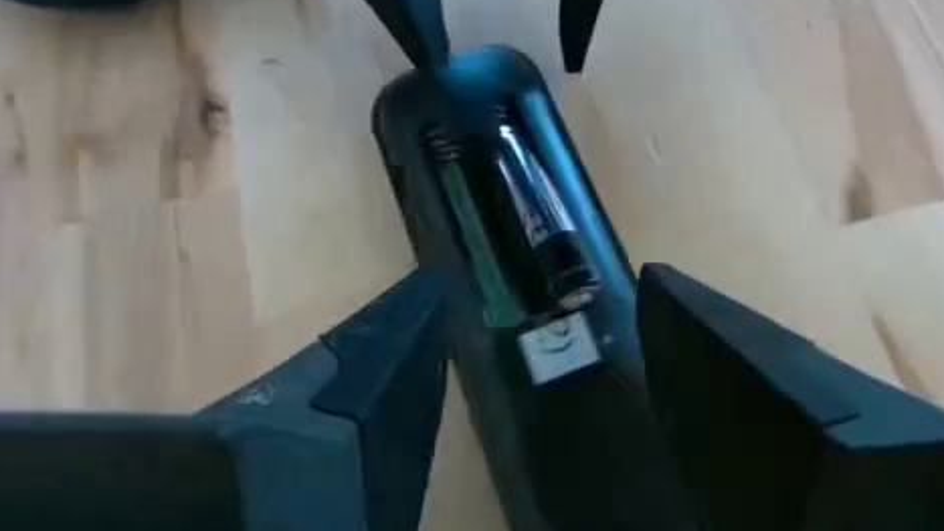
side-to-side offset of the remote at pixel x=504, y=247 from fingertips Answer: 0.3 inches to the left
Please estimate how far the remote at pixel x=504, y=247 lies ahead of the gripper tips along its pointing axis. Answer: 0.9 inches
